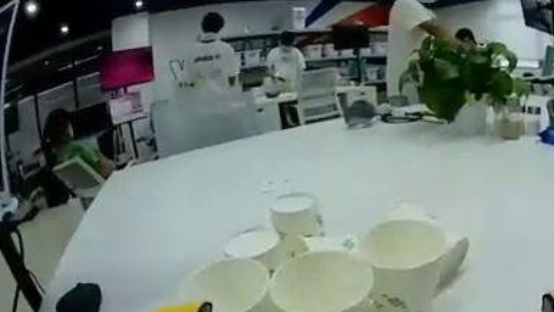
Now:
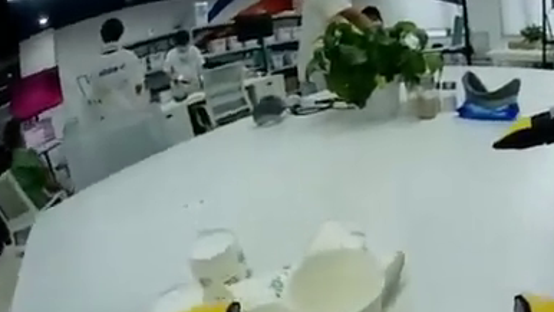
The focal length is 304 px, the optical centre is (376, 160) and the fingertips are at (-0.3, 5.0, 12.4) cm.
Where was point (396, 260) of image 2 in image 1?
[461, 244]
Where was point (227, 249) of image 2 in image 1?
[308, 209]
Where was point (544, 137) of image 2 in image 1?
out of view
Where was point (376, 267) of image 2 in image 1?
[442, 235]
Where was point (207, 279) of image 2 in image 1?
[284, 233]
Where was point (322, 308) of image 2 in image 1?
[386, 260]
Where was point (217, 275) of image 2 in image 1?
[293, 231]
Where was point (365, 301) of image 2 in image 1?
[427, 260]
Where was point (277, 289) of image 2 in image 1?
[348, 247]
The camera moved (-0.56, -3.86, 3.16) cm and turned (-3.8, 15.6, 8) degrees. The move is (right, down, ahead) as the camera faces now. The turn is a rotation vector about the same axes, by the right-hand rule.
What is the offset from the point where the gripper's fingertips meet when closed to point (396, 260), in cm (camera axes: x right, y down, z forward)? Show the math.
Same point in image 1: (461, 244)
Lens distortion: small
With the camera's turn undone = (461, 244) rotated by (3.8, -15.6, -8) degrees = (385, 213)
Disparity in y = 213 - 260 = -47 px
Pixels from centre = 213 - 160 = 53 px
Depth = (focal length * move down - pixels from centre * move ahead) / disparity = (304 * (-3.86) - 53 * 3.16) / (-47) = (-1173.44 - 167.48) / (-47) = -1340.92 / (-47) = 28.5 cm
Right of the camera ~ 2.0 cm
Down from the camera ~ 9.8 cm
Offset = (right, down, depth) - fingertips = (2.0, 9.8, 28.5) - (-0.3, 5.0, 12.4) = (2.3, 4.8, 16.1) cm
Is that point where the fingertips would close? no
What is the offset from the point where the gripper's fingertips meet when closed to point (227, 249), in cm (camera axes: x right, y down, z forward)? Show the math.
Same point in image 1: (308, 209)
Lens distortion: too large to triangulate
Depth by eye ~ 25.2 cm
Right of the camera ~ -13.9 cm
Down from the camera ~ 8.3 cm
Offset = (right, down, depth) - fingertips = (-13.9, 8.3, 25.2) - (-0.3, 5.0, 12.4) = (-13.6, 3.3, 12.8) cm
Is that point where the fingertips would close? no
